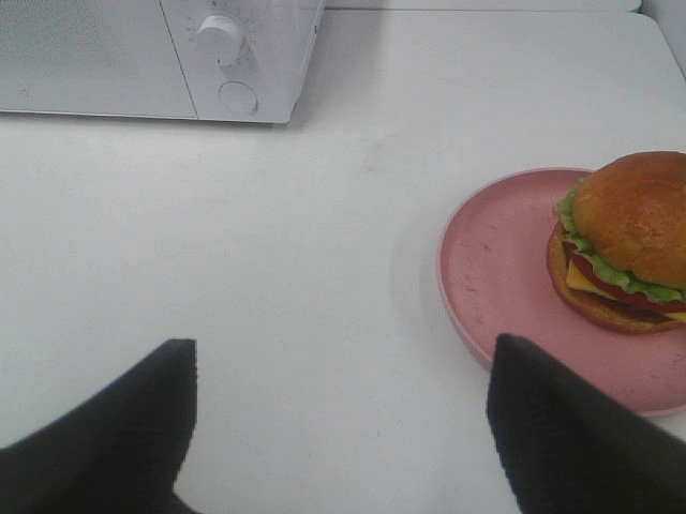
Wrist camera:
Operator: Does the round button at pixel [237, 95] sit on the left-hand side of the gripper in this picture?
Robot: yes
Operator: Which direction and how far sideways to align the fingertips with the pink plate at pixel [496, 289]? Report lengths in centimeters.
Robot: right 12.1
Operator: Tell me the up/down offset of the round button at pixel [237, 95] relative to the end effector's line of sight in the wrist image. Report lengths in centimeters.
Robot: up 1.8
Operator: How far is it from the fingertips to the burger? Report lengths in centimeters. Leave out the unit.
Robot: 27.4
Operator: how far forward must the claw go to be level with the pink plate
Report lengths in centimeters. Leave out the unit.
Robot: 25.9
